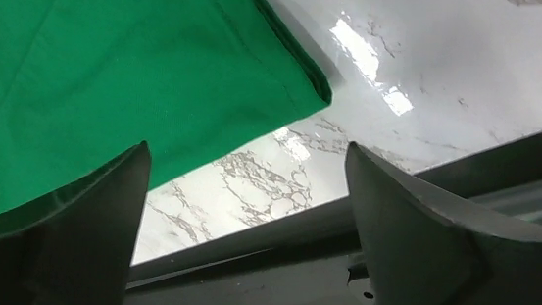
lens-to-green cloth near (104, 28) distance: 21.5 cm
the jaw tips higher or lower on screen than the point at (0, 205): higher
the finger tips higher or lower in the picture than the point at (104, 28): lower
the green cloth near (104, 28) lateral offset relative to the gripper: left by 8.1 cm
